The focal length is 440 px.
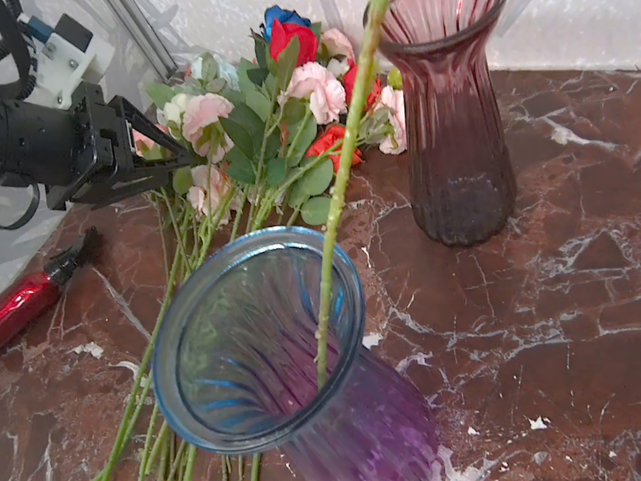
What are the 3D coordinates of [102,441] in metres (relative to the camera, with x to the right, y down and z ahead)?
(-0.220, 0.193, 0.467)

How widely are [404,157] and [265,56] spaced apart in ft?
0.70

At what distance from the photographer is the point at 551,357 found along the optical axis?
0.35m

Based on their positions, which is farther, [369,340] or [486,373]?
[369,340]

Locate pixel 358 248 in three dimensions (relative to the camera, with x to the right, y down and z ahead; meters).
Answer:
(0.043, 0.010, 0.484)

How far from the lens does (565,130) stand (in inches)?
18.52

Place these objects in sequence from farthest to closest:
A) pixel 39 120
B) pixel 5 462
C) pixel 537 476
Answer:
pixel 5 462
pixel 39 120
pixel 537 476

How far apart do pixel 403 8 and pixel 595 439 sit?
13.10 inches

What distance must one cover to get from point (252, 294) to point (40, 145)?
0.746 ft

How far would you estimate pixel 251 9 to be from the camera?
72.6cm

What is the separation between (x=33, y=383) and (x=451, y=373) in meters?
0.48

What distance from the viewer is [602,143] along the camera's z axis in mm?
444

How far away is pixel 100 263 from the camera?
2.063ft

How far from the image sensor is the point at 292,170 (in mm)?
519

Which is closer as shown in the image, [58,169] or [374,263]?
[58,169]

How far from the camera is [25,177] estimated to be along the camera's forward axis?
0.36m

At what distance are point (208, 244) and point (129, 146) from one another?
17.7 cm

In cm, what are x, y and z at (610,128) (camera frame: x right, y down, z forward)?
(30.8, -11.1, 45.2)

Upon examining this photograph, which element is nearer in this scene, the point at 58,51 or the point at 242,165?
the point at 58,51

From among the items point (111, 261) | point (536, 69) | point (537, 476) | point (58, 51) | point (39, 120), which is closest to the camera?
point (537, 476)

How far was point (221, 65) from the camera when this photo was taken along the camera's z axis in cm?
70.2

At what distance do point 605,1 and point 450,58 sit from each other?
32.8cm

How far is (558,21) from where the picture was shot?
51.6cm
